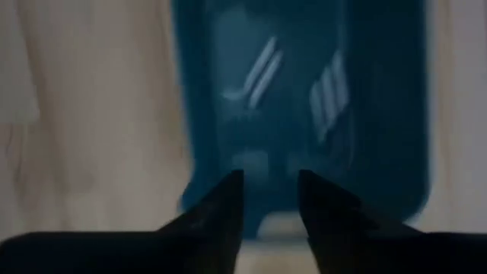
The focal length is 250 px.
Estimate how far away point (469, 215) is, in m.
0.200
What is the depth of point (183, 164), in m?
0.228
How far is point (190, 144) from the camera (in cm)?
17.0
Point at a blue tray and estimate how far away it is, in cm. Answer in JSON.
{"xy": [303, 71], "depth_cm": 20.2}
